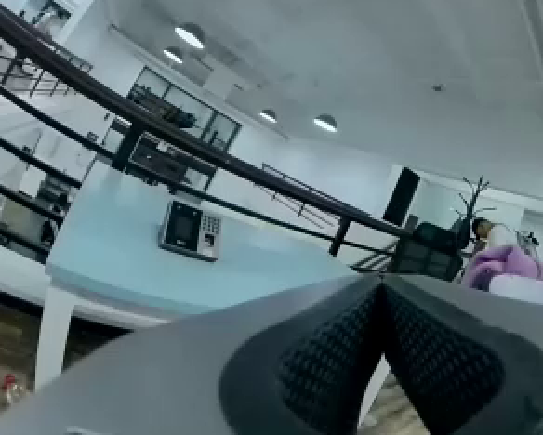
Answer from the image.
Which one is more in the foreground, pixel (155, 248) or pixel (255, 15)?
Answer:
It's pixel (155, 248).
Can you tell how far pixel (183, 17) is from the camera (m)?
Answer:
Maybe 4.74 m.
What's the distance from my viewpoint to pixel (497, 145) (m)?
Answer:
I'd estimate 3.42 m.
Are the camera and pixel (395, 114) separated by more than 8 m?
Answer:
No
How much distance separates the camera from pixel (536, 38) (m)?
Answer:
Somewhere near 1.56 m.
